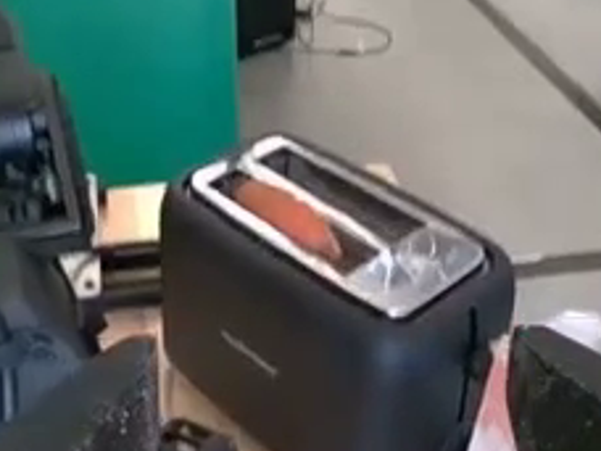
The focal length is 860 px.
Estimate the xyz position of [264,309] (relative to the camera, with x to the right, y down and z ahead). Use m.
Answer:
(-0.024, 0.054, 0.550)

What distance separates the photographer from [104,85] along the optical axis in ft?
6.031

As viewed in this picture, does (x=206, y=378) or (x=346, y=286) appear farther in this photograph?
(x=206, y=378)

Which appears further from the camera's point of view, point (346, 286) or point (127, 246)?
point (127, 246)

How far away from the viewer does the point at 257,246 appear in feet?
1.797

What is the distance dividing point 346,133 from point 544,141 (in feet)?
1.907

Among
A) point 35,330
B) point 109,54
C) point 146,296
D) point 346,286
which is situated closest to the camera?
point 35,330

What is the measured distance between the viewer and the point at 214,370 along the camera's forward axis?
2.054 ft

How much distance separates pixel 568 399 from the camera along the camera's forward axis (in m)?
0.090

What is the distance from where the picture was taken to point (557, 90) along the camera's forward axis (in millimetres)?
2832

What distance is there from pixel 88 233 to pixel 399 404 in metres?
0.244

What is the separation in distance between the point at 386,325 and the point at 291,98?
2303 millimetres

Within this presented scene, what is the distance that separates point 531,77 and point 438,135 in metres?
0.532

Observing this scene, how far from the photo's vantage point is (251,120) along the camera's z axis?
264.8 cm

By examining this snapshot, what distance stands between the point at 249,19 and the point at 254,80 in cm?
20.8

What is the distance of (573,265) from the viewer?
83.53 inches

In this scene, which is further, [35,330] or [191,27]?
[191,27]

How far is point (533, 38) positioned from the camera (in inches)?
124.50

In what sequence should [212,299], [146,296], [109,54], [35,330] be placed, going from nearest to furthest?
[35,330] → [212,299] → [146,296] → [109,54]

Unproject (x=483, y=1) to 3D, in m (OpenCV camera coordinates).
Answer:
(0.710, -0.880, 3.427)

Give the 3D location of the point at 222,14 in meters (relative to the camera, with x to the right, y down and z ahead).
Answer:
(-0.173, -0.460, 1.861)

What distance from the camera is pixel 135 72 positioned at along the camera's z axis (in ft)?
6.065

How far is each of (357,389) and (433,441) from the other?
0.077 metres
